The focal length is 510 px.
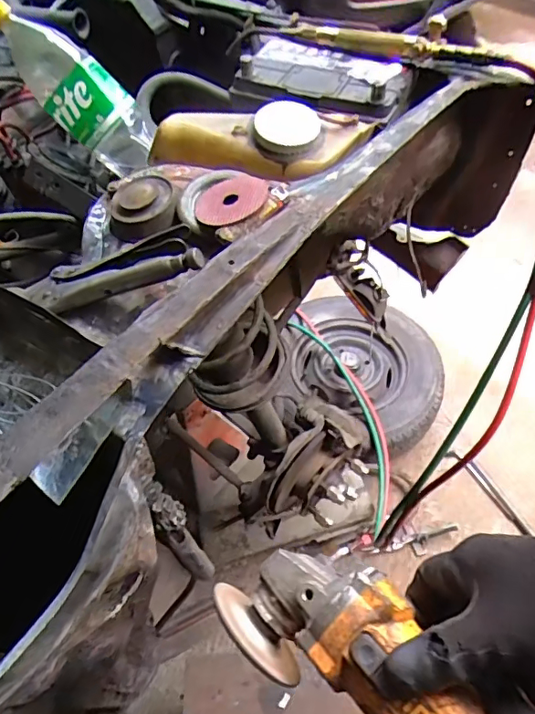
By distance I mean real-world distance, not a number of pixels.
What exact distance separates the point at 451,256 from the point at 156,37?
0.681 meters

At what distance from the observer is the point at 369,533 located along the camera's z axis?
4.282 ft

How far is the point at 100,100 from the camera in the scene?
0.674 metres

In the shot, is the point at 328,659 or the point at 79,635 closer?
the point at 328,659

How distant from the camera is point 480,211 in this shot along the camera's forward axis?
2.785 feet

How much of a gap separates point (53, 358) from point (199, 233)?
171mm

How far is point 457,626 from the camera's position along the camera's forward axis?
279mm

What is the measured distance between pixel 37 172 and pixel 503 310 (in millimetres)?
1812

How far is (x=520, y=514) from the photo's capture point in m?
1.393

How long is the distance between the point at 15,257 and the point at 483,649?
74.2 centimetres

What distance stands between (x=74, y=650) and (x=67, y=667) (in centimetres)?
2.0

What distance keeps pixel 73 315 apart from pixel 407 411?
3.523 feet

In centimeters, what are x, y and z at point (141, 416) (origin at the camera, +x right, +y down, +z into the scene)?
(-10.1, 4.8, 41.1)

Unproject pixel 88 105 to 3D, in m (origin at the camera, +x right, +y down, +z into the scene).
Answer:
(-0.234, -0.328, 0.668)

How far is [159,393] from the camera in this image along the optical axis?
41.7 centimetres

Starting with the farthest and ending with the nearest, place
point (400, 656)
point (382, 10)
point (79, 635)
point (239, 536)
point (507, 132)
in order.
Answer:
point (382, 10), point (239, 536), point (507, 132), point (79, 635), point (400, 656)

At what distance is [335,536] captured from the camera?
1.273 metres

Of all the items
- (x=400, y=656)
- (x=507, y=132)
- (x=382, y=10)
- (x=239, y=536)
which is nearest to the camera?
(x=400, y=656)

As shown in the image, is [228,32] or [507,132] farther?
[228,32]

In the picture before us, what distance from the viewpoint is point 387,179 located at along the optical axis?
0.646 meters

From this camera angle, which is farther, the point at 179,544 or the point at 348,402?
the point at 348,402

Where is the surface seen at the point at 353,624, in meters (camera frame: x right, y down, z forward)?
(0.051, 0.159, 0.305)

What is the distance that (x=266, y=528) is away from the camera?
1.223 m
